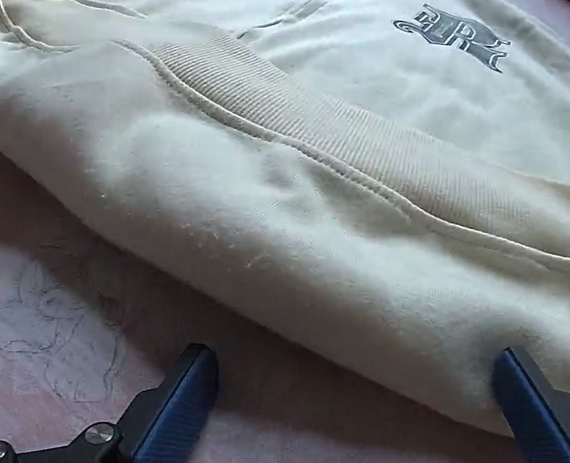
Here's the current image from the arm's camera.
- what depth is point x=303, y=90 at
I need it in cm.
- Around 18.7 centimetres.
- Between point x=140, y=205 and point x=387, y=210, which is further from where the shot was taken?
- Point x=387, y=210.
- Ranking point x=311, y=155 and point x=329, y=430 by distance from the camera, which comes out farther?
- Point x=311, y=155.
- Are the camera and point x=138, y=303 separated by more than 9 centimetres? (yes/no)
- Yes.
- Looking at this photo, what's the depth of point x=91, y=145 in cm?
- Around 13.1 centimetres.
